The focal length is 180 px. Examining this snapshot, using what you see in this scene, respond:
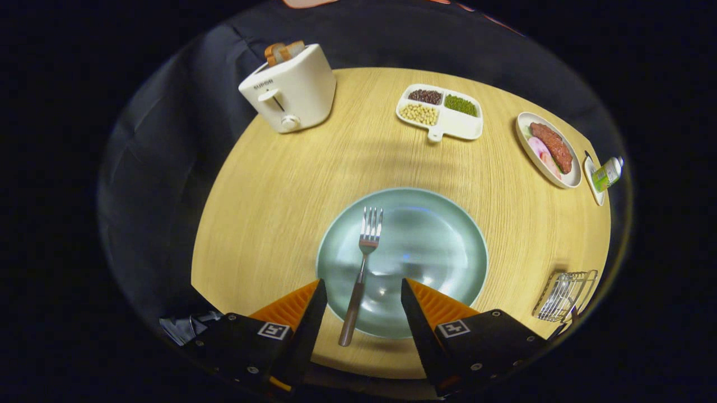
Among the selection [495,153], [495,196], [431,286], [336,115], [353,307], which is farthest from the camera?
[336,115]

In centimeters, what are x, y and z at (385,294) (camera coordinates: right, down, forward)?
(2.7, 12.4, 20.9)

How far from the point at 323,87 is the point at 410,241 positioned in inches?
13.40

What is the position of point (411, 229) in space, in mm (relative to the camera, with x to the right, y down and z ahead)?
(62, 30, 228)

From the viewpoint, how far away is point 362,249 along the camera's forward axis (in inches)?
8.92

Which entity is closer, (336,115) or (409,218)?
(409,218)

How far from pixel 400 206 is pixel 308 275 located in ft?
0.551

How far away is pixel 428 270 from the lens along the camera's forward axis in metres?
0.209

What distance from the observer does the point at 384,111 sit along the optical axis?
321 mm

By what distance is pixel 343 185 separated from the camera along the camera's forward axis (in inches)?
10.87

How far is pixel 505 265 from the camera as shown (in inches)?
7.58

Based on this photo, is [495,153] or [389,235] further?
[495,153]

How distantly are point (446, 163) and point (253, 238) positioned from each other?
0.351m

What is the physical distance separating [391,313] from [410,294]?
108 mm

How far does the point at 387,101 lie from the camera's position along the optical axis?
13.14 inches

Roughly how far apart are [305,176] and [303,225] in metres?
0.096

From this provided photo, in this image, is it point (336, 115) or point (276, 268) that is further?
point (336, 115)

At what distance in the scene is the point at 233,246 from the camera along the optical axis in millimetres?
276

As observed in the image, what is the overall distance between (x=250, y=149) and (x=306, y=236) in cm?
29.1

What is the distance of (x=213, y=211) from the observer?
314 millimetres

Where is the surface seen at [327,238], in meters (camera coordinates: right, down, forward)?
(-0.043, 0.041, 0.218)

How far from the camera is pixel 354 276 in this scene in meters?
0.220

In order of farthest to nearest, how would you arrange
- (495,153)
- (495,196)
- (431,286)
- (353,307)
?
1. (495,153)
2. (495,196)
3. (431,286)
4. (353,307)
